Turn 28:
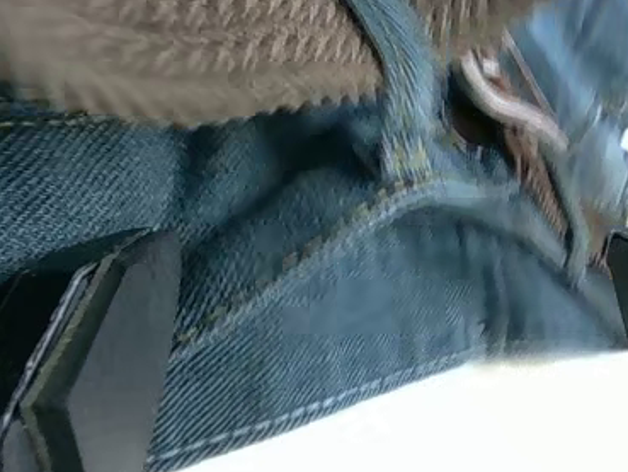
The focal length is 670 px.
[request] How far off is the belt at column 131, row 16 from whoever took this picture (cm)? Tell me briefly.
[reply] Roughly 7.8 cm.
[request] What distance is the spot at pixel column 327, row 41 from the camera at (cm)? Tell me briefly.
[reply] 10.0 cm, roughly.
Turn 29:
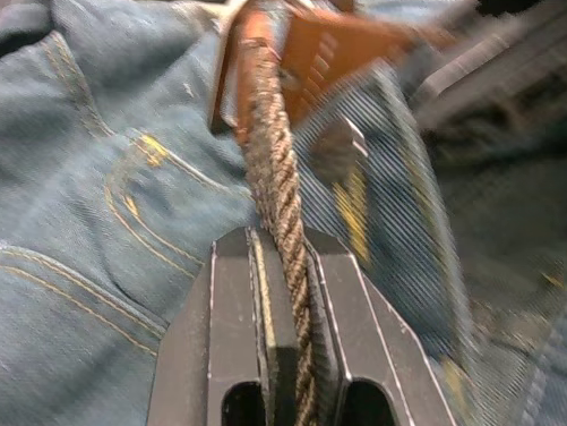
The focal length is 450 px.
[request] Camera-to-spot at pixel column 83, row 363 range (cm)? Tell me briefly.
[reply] I'd estimate 13.5 cm.
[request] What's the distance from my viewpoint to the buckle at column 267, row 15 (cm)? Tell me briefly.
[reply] 10.5 cm.
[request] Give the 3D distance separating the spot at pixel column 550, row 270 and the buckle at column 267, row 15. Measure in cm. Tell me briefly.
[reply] Around 12.8 cm, point to point.
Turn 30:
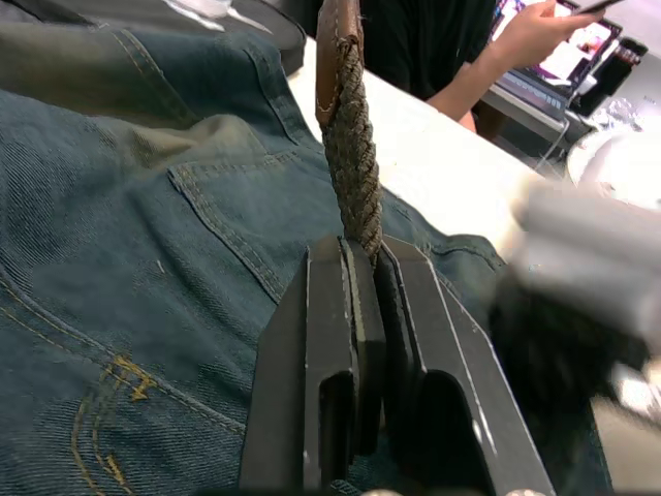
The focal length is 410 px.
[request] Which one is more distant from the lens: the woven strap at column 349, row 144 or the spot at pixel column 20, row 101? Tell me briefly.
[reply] The spot at pixel column 20, row 101 sits farther back.
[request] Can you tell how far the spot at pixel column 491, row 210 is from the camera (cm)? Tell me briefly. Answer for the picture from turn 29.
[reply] I'd say 17.4 cm.
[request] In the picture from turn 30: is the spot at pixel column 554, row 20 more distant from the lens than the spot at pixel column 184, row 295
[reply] Yes.
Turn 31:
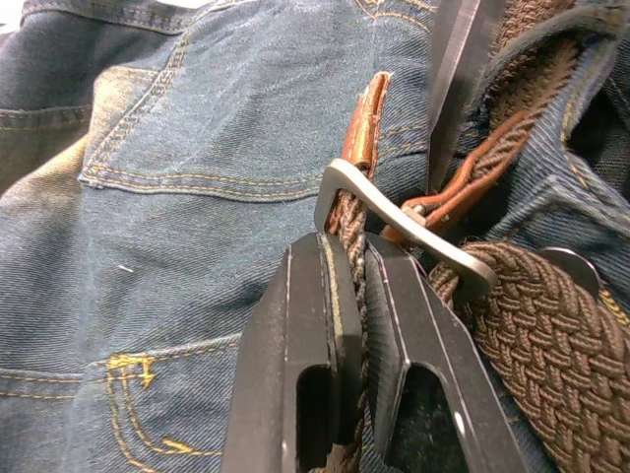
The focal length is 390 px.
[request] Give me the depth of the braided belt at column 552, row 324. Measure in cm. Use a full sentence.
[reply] The braided belt at column 552, row 324 sits about 8.2 cm away.
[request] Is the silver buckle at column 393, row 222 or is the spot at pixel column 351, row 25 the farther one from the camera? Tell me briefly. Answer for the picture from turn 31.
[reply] I think the spot at pixel column 351, row 25.
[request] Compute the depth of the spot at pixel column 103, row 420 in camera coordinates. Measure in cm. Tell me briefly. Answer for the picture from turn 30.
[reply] 12.9 cm from the camera.
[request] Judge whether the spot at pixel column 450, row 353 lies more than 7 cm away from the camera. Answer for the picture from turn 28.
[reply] Yes.
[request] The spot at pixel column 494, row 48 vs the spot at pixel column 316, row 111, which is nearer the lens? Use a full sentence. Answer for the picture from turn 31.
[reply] The nearer one is the spot at pixel column 494, row 48.
